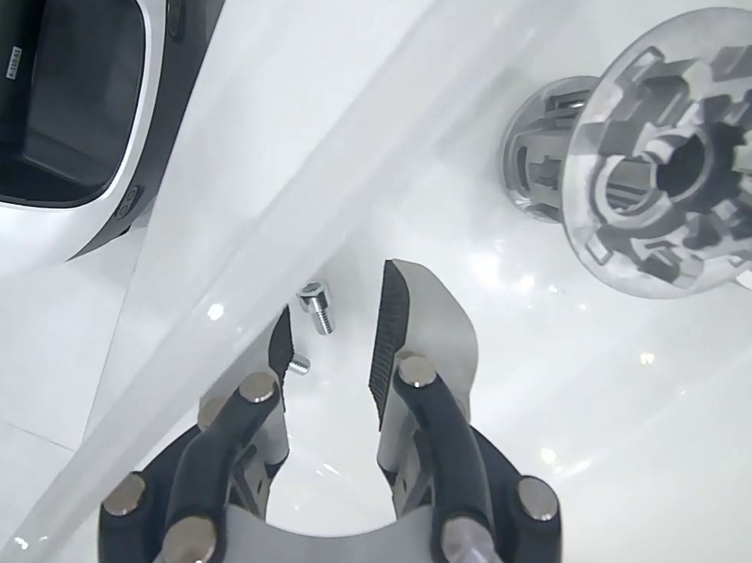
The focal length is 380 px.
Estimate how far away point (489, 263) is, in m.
0.138
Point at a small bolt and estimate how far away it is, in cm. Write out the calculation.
Pixel: (317, 304)
Endpoints: (309, 282), (326, 335)
Apparent size = sqrt((326 - 309)^2 + (335 - 282)^2) = 56 px
True size ≈ 2.3 cm
Distance = focal length * true size / apparent size = 380 * 2.3 / 56 = 15.6 cm
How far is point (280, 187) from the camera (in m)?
0.130
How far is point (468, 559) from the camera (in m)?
0.053
